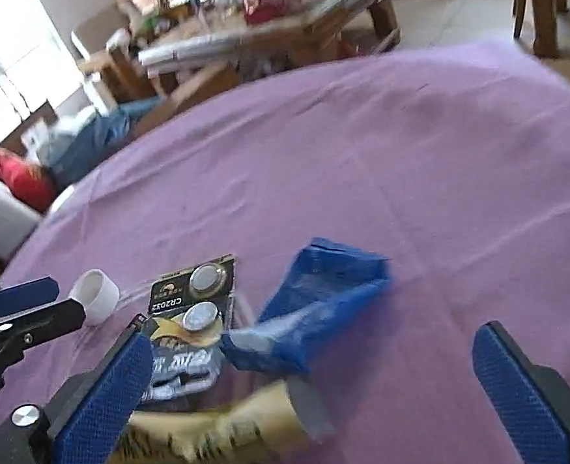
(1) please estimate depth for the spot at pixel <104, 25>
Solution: 3.048 meters.
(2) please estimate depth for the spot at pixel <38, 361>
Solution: 0.246 meters.
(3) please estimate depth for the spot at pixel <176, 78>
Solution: 2.431 meters.
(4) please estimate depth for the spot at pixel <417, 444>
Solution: 0.128 meters.
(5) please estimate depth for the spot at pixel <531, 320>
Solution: 0.139 meters.
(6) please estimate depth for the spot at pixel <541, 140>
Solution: 0.196 meters.
